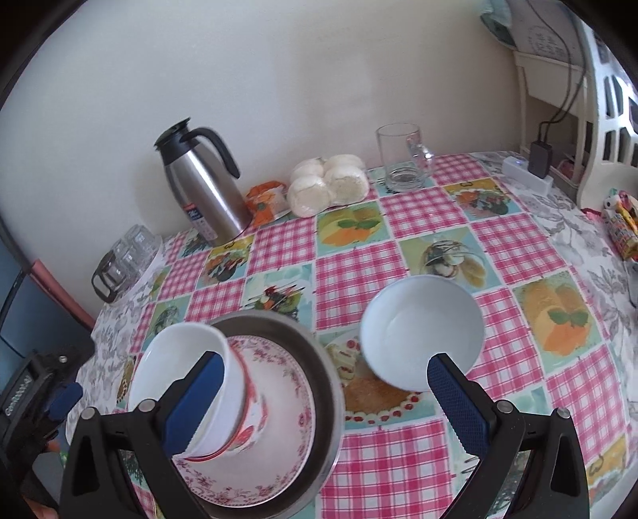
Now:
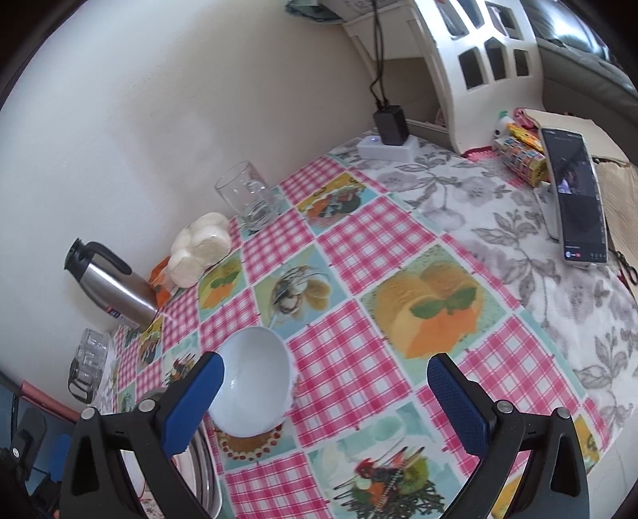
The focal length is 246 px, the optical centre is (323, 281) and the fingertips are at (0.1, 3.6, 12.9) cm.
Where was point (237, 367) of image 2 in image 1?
[401, 308]
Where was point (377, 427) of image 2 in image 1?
[516, 402]
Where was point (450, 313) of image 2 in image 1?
[572, 326]
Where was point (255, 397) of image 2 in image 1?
[413, 346]
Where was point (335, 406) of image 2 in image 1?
[485, 378]
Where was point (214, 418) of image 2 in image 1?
[365, 353]
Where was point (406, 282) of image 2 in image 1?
[546, 290]
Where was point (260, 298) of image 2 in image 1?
[408, 255]
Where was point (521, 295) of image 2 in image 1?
[610, 332]
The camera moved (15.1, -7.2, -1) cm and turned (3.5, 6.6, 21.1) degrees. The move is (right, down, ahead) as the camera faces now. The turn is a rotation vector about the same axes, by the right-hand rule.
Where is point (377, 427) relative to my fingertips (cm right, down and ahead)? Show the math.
Same point in image 1: (516, 402)
Lens distortion: too large to triangulate
Depth ≈ 18.6 cm
Right of the camera ≈ 4.7 cm
Down from the camera ≈ 12.9 cm
Offset = (right, down, depth) - fingertips = (4.7, 12.9, 18.6) - (0.1, 3.6, 12.9) = (4.6, 9.3, 5.7) cm
Between the fingers? no
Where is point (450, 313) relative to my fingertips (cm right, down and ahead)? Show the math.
Same point in image 1: (572, 326)
Lens distortion: too large to triangulate
Depth ≈ 21.2 cm
Right of the camera ≈ 12.2 cm
Down from the camera ≈ 3.1 cm
Offset = (right, down, depth) - fingertips = (12.2, 3.1, 21.2) - (0.1, 3.6, 12.9) = (12.1, -0.5, 8.3) cm
Between the fingers? no
